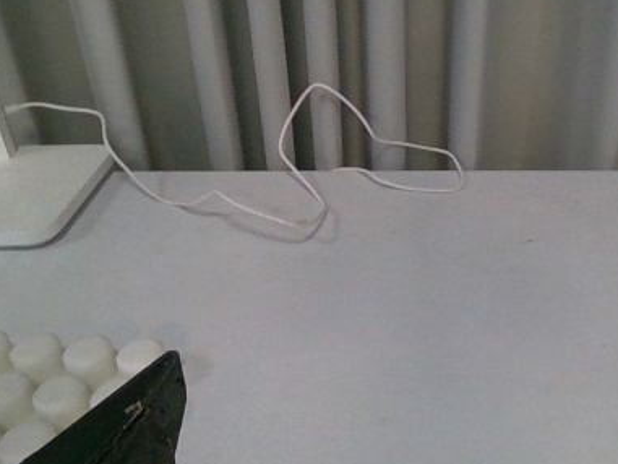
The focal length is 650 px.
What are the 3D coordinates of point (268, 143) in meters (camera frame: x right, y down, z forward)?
(-0.037, -0.084, 0.621)

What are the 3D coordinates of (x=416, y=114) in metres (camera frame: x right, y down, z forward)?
(0.103, -0.113, 0.611)

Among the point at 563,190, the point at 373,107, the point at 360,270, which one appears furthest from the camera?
the point at 373,107

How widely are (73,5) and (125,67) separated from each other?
0.217 ft

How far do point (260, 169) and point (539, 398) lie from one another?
1.279 feet

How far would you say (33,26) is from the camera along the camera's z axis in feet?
2.07

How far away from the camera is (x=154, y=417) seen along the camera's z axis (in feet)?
0.30

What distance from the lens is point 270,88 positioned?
23.21 inches

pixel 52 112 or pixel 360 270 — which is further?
pixel 52 112

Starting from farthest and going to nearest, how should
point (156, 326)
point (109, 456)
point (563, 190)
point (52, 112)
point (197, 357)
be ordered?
1. point (52, 112)
2. point (563, 190)
3. point (156, 326)
4. point (197, 357)
5. point (109, 456)

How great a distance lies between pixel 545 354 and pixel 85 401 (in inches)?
10.31

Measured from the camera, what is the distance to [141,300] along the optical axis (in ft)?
1.50

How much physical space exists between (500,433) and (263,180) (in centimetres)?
33.6

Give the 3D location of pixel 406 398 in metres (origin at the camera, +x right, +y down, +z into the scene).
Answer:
(0.055, 0.094, 0.361)

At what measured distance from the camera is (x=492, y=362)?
37.8 centimetres

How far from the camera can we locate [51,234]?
20.75 inches

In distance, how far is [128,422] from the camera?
3.32 inches

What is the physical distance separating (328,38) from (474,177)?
0.590 ft

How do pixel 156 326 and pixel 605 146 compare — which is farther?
pixel 605 146

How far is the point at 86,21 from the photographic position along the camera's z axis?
0.59m

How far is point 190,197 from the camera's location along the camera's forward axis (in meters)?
0.58

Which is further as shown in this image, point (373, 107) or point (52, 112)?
point (52, 112)

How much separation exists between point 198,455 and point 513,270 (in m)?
0.25
